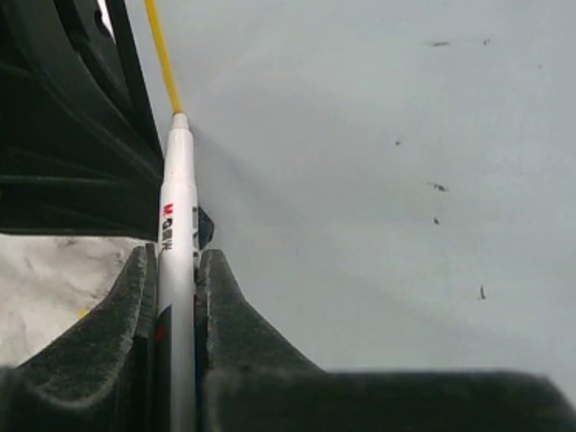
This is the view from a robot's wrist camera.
Q1. Camera distance of the white marker at (177,205)? No need to be exact. Spell it out.
A1. Six inches

Q2. Camera distance of the spot at (10,279)? No need to be exact. Spell it out.
A2. Thirteen inches

Q3. Camera distance of the spot at (367,185)? No need to be exact. Spell it out.
A3. Seven inches

Q4. Camera distance of the spot at (120,154)? No need to be exact. Spell it out.
A4. Seven inches

Q5. Camera distance of the spot at (353,68)? No need to be exact. Spell it out.
A5. Six inches

Q6. Camera distance of the spot at (417,356)? No need to be exact. Spell it out.
A6. Nine inches

Q7. Quick one: the spot at (106,397) nearer the lens than the spot at (538,411)?
A7. No

Q8. How far off is the spot at (417,356) from the white marker at (177,205)? No need to be exact. Spell it out.
A8. Five inches

